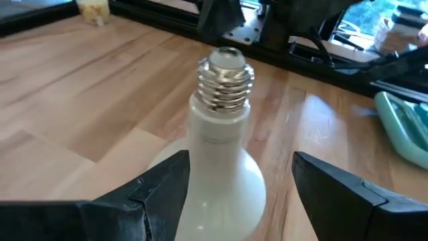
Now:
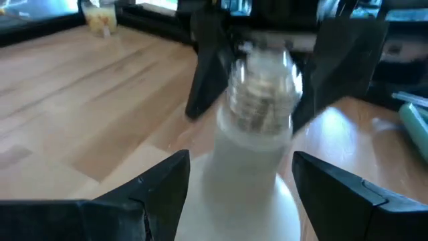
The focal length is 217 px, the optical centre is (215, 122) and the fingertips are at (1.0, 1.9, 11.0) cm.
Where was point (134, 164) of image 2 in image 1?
[127, 147]
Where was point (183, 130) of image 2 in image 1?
[171, 117]
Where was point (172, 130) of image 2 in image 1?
[162, 117]
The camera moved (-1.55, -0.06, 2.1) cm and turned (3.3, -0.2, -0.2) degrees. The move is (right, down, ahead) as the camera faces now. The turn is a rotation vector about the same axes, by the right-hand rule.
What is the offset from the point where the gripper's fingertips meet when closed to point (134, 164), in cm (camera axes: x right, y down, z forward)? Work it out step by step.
Same point in image 1: (127, 147)
Lens distortion: small
Without the rotation = (127, 147) rotated by (-3.3, 0.2, 0.2) degrees = (127, 159)
Disparity in x = 127 - 134 = -7 px, too small to triangulate
Depth ~ 18.5 cm
Right of the camera = (x - centre x) * depth / focal length = (134 - 215) * 18.5 / 217 = -6.9 cm
Down from the camera = (y - centre y) * depth / focal length = (164 - 122) * 18.5 / 217 = 3.6 cm
From the fingertips = (right, down, depth) - fingertips = (-6.9, 3.6, 18.5) - (1.0, 1.9, 11.0) = (-7.9, 1.7, 7.5) cm
Would closing now pinch that exact spot? no
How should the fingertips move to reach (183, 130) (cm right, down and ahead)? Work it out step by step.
Same point in image 1: (171, 117)
Lens distortion: small
Without the rotation = (171, 117) rotated by (-3.3, 0.2, 0.2) degrees = (172, 129)
Disparity in x = 172 - 183 = -11 px
Pixels from centre = 172 - 215 = -43 px
Depth = (focal length * move right - pixels from centre * move ahead) / disparity = (217 * (-1.55) - (-43) * 2.1) / (-11) = (-336.35 - (-90.3)) / (-11) = -246.05 / (-11) = 22.4 cm
Right of the camera = (x - centre x) * depth / focal length = (183 - 215) * 22.4 / 217 = -3.3 cm
Down from the camera = (y - centre y) * depth / focal length = (130 - 122) * 22.4 / 217 = 0.8 cm
From the fingertips = (right, down, depth) - fingertips = (-3.3, 0.8, 22.4) - (1.0, 1.9, 11.0) = (-4.3, -1.1, 11.4) cm
Would closing now pinch that exact spot? no
